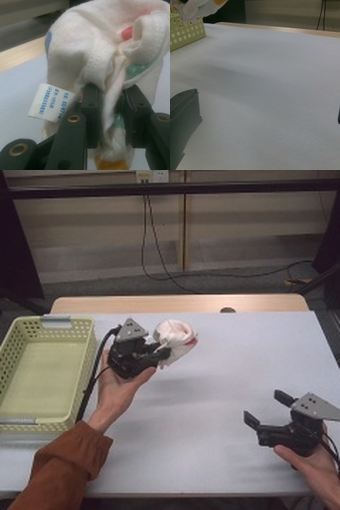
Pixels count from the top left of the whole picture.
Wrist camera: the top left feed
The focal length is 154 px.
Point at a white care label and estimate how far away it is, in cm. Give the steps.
Pixel: (51, 103)
Edge pixels: (46, 119), (57, 87)
Size in the image = √((57 - 46)² + (119 - 87)²) = 34 px
Real size ≈ 2.0 cm
Depth = focal length × real size / size in the image = 154 × 2.0 / 34 = 9.1 cm
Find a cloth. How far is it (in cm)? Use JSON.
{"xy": [104, 45], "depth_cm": 8.9}
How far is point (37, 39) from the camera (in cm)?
42.6
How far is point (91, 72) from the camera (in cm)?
8.8
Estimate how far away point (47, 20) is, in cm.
180.5
